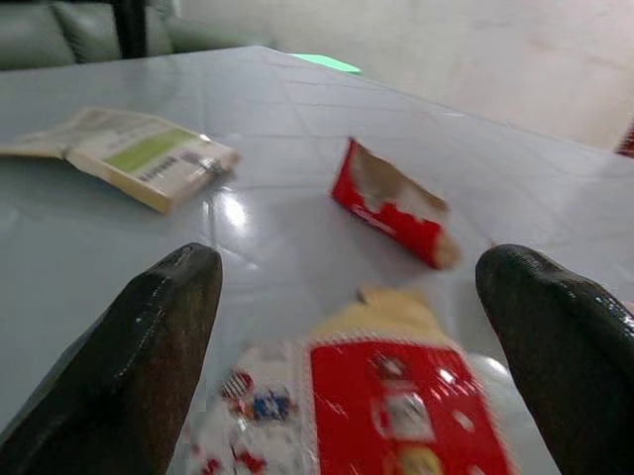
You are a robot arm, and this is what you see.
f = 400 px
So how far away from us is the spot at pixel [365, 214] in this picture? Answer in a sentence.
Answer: The camera is 31.0 cm from the spot at pixel [365, 214].
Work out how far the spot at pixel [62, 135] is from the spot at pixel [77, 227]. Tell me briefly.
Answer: Around 11.4 cm.
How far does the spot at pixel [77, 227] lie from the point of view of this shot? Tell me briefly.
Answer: 24.5 cm from the camera.
